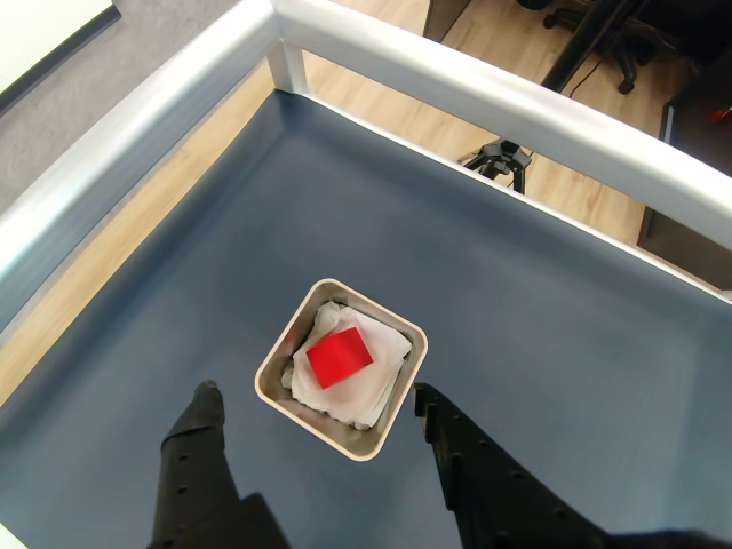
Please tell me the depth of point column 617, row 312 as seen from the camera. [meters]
0.30 m

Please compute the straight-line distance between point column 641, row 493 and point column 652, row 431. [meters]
0.04 m

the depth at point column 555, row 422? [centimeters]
28 cm

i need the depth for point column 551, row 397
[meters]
0.28 m

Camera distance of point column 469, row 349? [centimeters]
30 cm

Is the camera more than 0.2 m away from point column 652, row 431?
Yes

